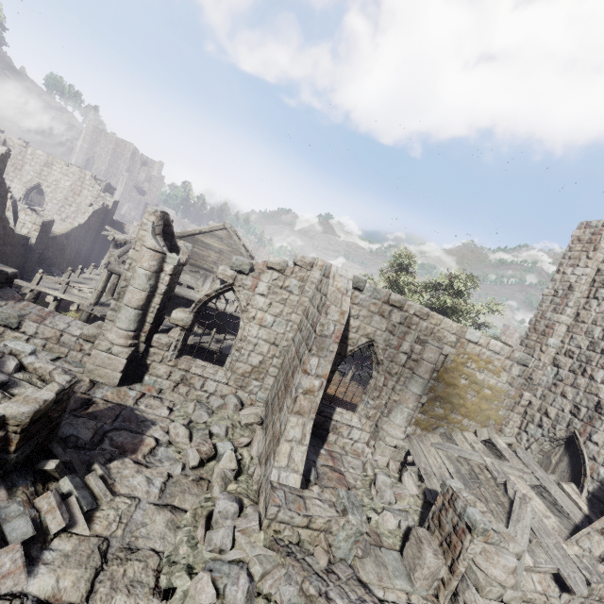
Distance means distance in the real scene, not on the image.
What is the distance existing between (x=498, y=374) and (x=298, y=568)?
10518 millimetres

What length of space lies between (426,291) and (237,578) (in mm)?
18810

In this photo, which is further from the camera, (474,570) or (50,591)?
(474,570)

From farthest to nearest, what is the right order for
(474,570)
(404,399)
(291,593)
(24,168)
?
(24,168) → (404,399) → (474,570) → (291,593)

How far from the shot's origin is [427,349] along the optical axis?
35.9 feet

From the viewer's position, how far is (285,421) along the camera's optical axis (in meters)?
7.19

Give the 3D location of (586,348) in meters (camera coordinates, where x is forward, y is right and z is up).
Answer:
(10.96, 10.33, -1.70)

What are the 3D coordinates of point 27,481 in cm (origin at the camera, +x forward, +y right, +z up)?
(499, -453, -297)

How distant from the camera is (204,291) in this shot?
15617 millimetres

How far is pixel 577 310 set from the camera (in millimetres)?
11766

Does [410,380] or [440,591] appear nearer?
[440,591]

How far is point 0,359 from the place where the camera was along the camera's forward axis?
525cm

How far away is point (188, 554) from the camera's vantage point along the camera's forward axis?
5316 millimetres

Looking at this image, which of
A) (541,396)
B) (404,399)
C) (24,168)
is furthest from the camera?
(24,168)

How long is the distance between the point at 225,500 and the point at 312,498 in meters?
1.86

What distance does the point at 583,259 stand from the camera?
11891 millimetres

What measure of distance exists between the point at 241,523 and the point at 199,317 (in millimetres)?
13151

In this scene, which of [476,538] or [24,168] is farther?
[24,168]

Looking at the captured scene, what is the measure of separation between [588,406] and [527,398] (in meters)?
2.00

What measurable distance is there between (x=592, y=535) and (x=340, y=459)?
22.6ft

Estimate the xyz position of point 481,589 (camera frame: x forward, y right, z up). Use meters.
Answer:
(6.02, 3.59, -5.73)

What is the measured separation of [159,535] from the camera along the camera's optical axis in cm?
554

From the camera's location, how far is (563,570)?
24.6 ft
